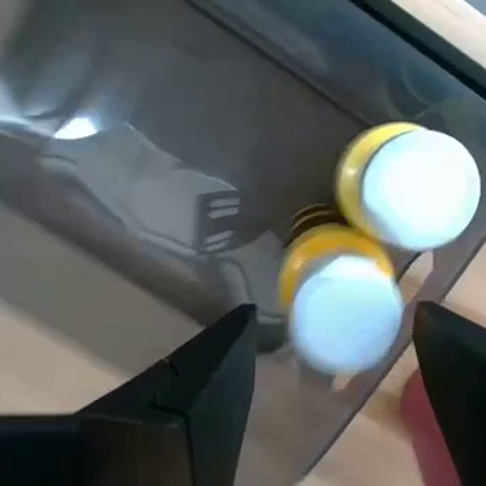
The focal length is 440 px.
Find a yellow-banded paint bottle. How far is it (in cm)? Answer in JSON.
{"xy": [342, 303], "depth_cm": 10.5}
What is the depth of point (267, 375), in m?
0.224
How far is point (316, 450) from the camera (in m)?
0.233
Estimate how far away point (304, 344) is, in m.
0.108
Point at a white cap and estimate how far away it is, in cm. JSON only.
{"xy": [420, 180], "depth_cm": 10.0}
